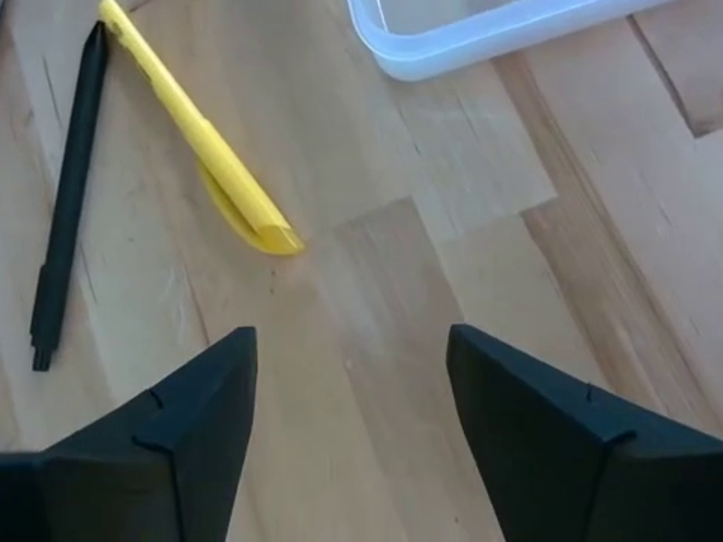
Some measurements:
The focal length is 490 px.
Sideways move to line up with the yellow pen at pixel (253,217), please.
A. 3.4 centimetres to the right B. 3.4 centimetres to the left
B

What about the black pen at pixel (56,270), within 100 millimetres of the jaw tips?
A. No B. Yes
A

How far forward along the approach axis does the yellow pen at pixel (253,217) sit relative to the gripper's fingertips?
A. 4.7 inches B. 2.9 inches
B

